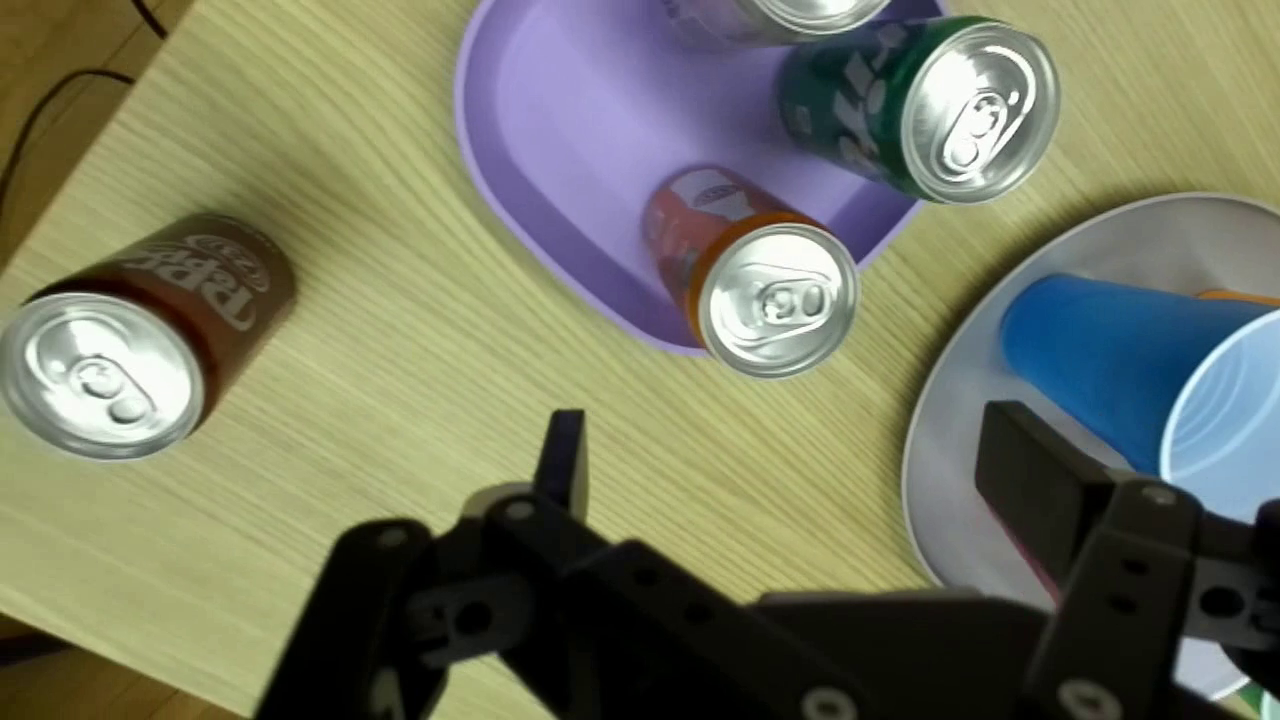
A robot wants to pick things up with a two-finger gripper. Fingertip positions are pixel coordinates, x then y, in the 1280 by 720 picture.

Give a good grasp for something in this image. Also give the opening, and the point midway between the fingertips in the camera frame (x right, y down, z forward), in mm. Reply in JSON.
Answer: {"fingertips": [[678, 353], [825, 195]], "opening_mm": 76, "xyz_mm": [37, -27, 261]}

